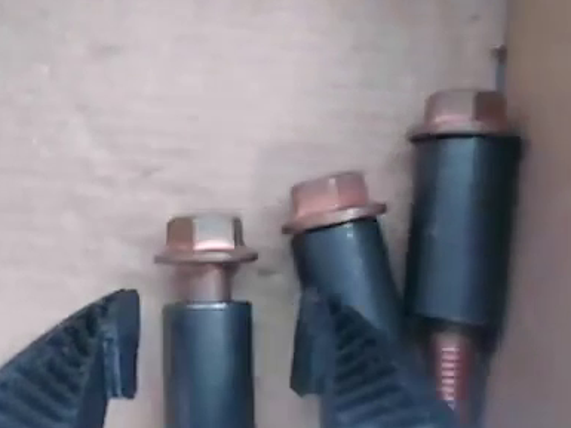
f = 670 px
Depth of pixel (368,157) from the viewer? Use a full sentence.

From the lens, pixel (368,157) is about 6.4 inches away.

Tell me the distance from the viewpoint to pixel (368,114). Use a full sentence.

Along the camera's viewing axis, pixel (368,114) is 6.4 inches out.

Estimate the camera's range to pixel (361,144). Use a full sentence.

Pixel (361,144) sits 6.4 inches from the camera.

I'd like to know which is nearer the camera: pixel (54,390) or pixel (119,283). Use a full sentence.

In the comparison between pixel (54,390) and pixel (119,283), the closer to the camera is pixel (54,390).

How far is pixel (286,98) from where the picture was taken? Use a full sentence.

The camera depth at pixel (286,98) is 6.5 inches.

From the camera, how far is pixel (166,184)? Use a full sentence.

Pixel (166,184) is at a depth of 6.4 inches.

